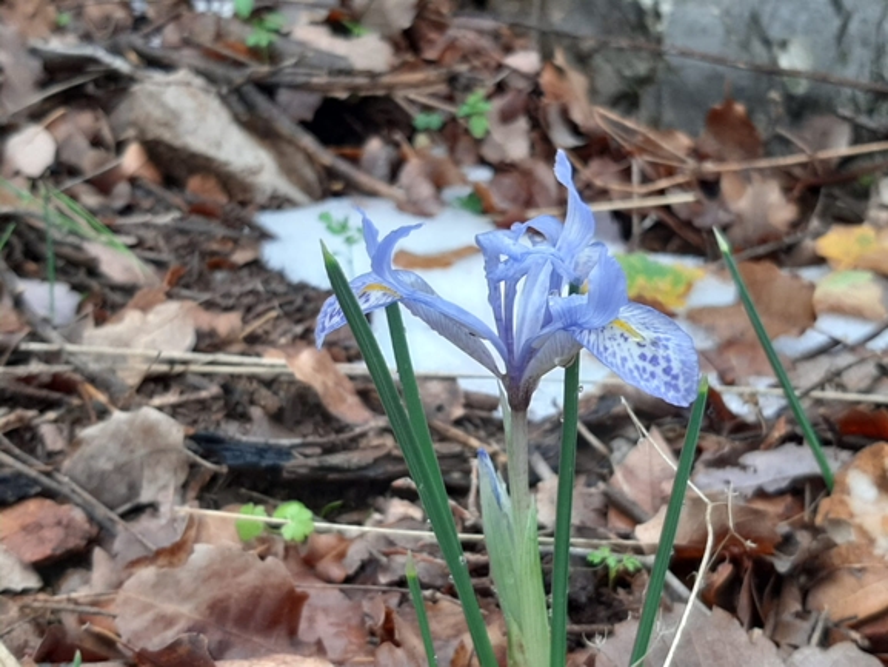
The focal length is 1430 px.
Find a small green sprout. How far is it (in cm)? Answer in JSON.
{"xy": [283, 512], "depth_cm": 33.4}
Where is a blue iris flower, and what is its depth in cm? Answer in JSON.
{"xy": [537, 305], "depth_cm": 23.7}
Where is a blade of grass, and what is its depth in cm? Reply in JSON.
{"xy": [670, 529], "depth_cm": 22.9}
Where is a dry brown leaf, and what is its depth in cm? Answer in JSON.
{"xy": [214, 604], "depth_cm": 29.5}
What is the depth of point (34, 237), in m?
0.455
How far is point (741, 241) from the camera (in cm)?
48.6
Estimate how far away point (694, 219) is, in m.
0.498
